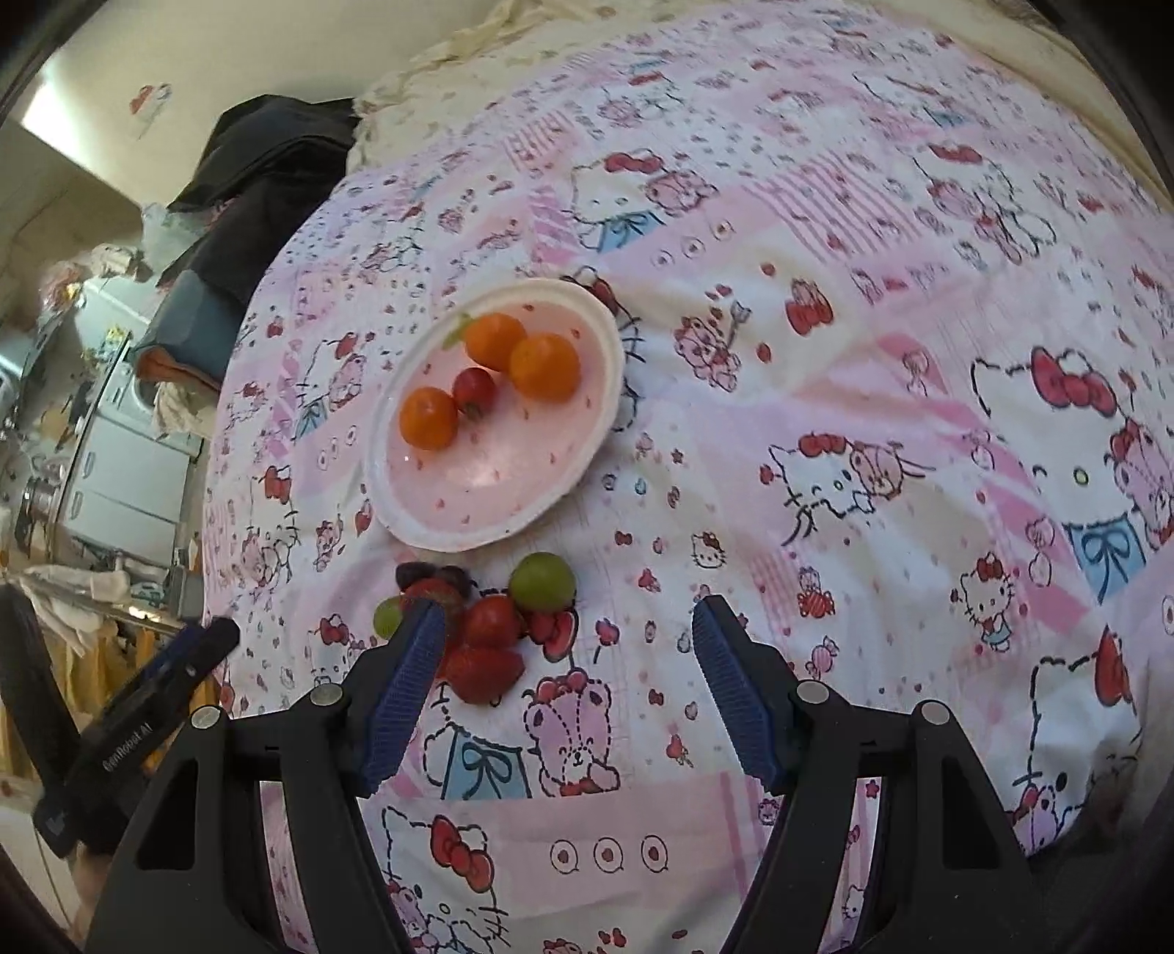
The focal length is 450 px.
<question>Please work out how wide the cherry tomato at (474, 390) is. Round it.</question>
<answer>approximately 3 cm</answer>
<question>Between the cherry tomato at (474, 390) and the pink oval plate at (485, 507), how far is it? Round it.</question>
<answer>approximately 8 cm</answer>
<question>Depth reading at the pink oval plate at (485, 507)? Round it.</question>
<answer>approximately 27 cm</answer>
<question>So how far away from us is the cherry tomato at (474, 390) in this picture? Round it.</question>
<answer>approximately 29 cm</answer>
